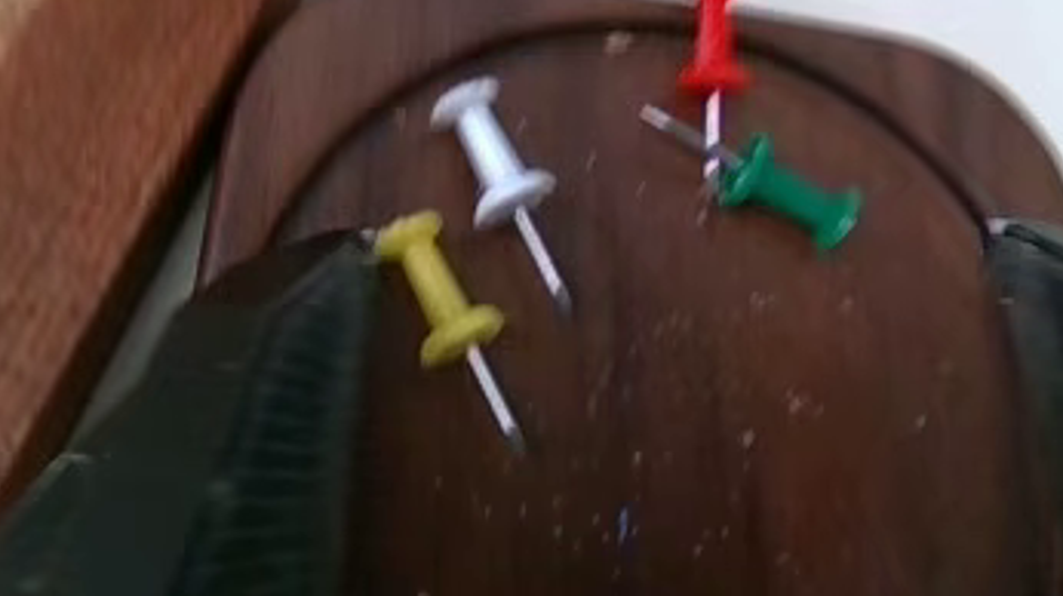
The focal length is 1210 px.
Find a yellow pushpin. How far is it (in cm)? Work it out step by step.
Location: (465, 327)
Edge pixels: (410, 217), (504, 437)
Size in pixels = sqrt((504 - 410)^2 + (437 - 217)^2) = 239 px
Physical size: about 2.2 cm
Distance from the camera = focal length * physical size / size in pixels = 1210 * 2.2 / 239 = 11.1 cm
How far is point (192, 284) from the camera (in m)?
0.110
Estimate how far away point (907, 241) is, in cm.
12.4
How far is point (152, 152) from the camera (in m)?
0.104
